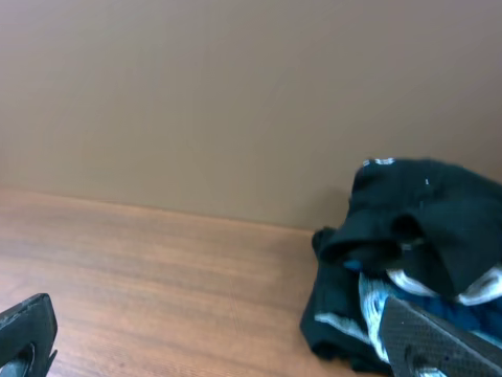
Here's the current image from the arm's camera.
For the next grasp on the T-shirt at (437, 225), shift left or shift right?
Right, no doubt.
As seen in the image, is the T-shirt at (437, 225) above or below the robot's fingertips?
In the image, the T-shirt at (437, 225) is above the robot's fingertips.
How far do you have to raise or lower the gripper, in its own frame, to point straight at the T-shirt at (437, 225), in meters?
Move 0.082 m down.
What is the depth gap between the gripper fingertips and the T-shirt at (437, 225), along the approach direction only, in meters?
About 0.185 m.
